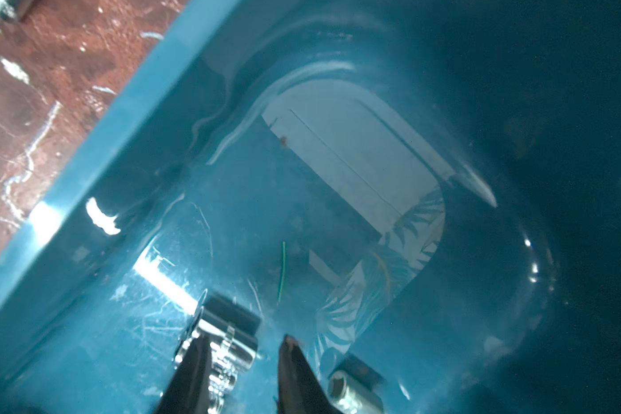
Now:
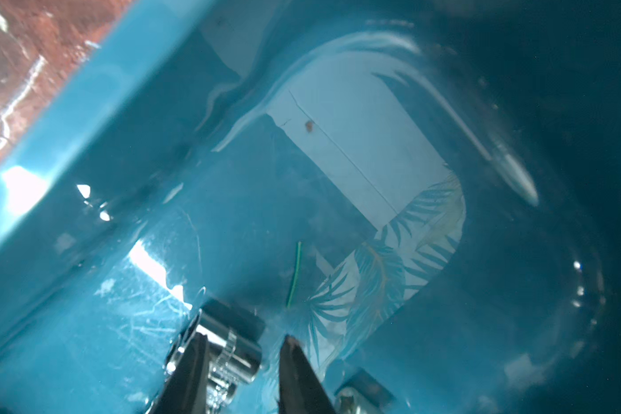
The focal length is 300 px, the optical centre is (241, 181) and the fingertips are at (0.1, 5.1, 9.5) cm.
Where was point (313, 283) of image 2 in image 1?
[301, 279]
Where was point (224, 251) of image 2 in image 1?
[219, 254]
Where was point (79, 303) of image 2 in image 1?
[97, 307]
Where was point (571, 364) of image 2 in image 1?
[533, 335]
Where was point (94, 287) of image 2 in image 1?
[109, 293]
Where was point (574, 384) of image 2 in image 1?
[535, 352]
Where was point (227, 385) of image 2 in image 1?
[229, 373]
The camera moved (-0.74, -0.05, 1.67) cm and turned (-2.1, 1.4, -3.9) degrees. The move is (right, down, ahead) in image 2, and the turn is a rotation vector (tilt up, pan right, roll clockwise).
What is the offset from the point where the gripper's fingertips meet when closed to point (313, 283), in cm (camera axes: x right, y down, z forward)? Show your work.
In image 1: (301, 279)
Lens distortion: small
With the camera's turn undone = (301, 279) rotated by (2.1, -1.4, 3.9) degrees = (286, 270)
Shift in x = 286 - 313 = -27 px
Pixels from centre = 286 - 241 = 45 px
Depth = (focal length * move right - pixels from centre * move ahead) / shift = (300 * (-0.74) - 45 * 1.67) / (-27) = (-222 - 75.15) / (-27) = -297.15 / (-27) = 11.0 cm
Right of the camera ~ 2.7 cm
Down from the camera ~ 3.5 cm
Offset = (right, down, depth) - fingertips = (2.7, 3.5, 11.0) - (0.1, 5.1, 9.5) = (2.6, -1.6, 1.5) cm
Between the fingers? no
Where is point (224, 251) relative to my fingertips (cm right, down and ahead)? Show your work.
In image 1: (219, 254)
Lens distortion: small
With the camera's turn undone = (219, 254) rotated by (2.1, -1.4, 3.9) degrees = (207, 241)
Shift in x = 207 - 224 = -17 px
Pixels from centre = 207 - 241 = -34 px
Depth = (focal length * move right - pixels from centre * move ahead) / shift = (300 * (-0.74) - (-34) * 1.67) / (-17) = (-222 - (-56.78)) / (-17) = -165.22 / (-17) = 9.7 cm
Right of the camera ~ -0.6 cm
Down from the camera ~ 2.1 cm
Offset = (right, down, depth) - fingertips = (-0.6, 2.1, 9.7) - (0.1, 5.1, 9.5) = (-0.7, -3.0, 0.2) cm
Between the fingers? no
